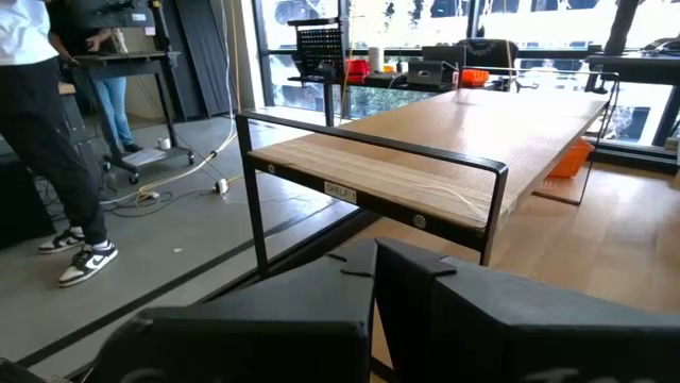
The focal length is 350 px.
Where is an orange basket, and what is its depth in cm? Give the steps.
Pixel: (567, 168)
Endpoints: (560, 177), (588, 144)
Apparent span = √((588 - 560)² + (177 - 144)²) = 43 px
Actual span ≈ 6.9 cm
Depth = focal length · actual span / apparent span = 350 · 6.9 / 43 = 56.2 cm
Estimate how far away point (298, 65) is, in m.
2.747
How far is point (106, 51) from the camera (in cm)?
269.8
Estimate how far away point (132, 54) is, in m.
2.734
